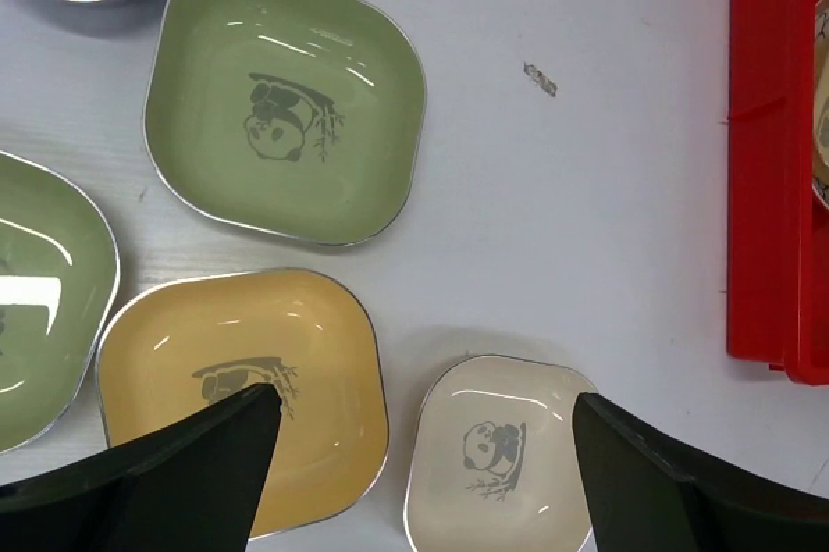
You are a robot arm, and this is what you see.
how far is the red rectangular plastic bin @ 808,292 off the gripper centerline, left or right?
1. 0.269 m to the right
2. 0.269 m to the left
1
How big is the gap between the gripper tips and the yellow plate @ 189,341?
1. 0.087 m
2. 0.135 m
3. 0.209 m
3
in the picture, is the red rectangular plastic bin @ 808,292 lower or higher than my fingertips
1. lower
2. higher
2
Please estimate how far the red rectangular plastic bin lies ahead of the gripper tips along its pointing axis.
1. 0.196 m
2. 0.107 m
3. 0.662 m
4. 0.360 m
1
